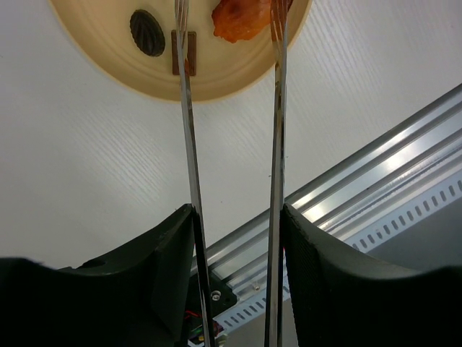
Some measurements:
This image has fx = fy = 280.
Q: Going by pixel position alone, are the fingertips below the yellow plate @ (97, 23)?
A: yes
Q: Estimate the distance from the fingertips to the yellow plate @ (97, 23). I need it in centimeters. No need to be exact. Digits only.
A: 19
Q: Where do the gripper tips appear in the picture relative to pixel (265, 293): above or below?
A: above
